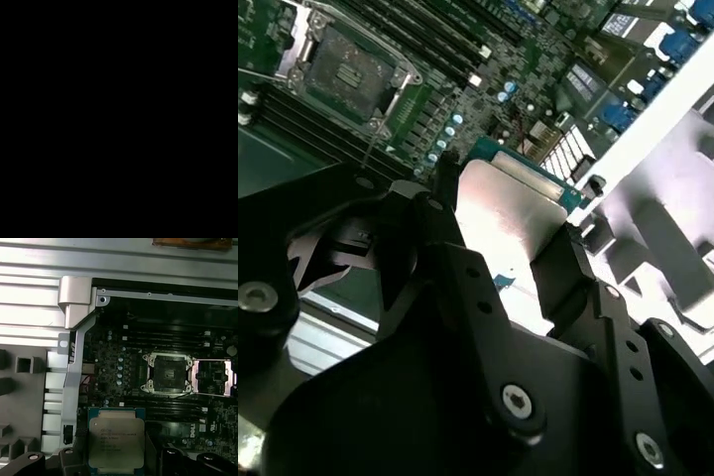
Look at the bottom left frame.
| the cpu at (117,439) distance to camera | 0.148m |
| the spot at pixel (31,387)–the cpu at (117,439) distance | 0.264m |
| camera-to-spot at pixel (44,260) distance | 0.375m |
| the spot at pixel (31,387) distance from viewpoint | 0.356m |
